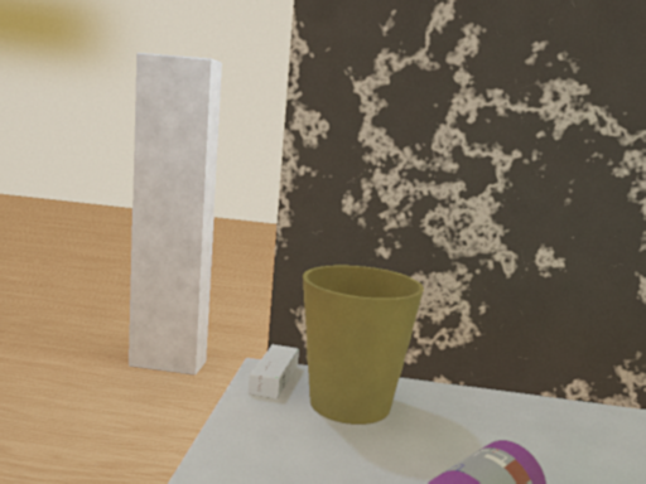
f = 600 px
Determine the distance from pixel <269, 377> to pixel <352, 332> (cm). 9.0
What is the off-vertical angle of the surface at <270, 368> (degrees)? 90
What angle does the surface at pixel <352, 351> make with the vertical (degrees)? 8
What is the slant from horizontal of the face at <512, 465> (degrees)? 24
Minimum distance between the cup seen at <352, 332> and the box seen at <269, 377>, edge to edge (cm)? 2.1
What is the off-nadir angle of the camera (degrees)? 78
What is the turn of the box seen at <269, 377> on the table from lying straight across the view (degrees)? 79
